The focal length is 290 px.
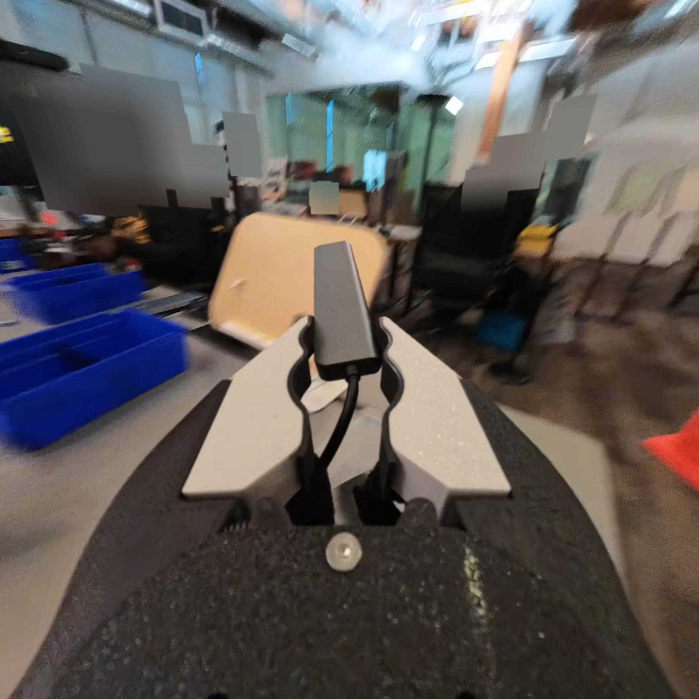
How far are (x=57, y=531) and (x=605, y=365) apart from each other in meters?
2.756

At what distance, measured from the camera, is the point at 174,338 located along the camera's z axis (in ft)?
1.931

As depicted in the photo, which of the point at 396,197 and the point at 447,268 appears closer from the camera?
the point at 447,268

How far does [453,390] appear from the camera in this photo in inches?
3.50

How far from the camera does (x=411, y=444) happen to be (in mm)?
73

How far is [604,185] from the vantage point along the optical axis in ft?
15.583

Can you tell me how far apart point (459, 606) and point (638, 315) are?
4.114 metres

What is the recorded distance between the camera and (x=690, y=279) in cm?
301.7

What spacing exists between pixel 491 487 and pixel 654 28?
593.4 centimetres

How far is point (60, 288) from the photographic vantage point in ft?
2.699

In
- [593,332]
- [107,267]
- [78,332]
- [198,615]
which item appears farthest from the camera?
[593,332]

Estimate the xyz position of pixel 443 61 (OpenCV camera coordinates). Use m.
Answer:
(1.394, -4.268, 4.343)

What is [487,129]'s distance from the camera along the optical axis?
3.950 metres

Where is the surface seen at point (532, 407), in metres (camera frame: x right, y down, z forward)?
(1.021, 0.325, 1.633)

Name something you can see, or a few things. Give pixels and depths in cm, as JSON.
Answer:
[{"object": "grey USB hub", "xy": [340, 302], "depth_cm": 14.7}]

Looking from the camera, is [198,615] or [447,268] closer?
[198,615]

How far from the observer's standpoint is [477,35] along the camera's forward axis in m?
3.615

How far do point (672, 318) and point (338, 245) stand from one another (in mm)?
4234
